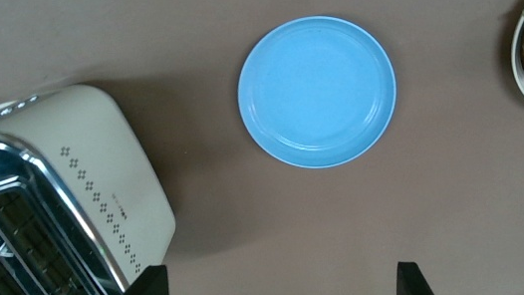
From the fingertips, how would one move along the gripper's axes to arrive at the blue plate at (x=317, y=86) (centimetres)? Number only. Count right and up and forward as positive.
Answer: +1.9, +8.3, +34.1
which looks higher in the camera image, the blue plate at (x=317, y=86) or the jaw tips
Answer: the blue plate at (x=317, y=86)
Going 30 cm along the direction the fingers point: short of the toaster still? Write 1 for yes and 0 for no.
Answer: 0
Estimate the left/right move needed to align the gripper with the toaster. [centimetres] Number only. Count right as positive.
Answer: -19.8
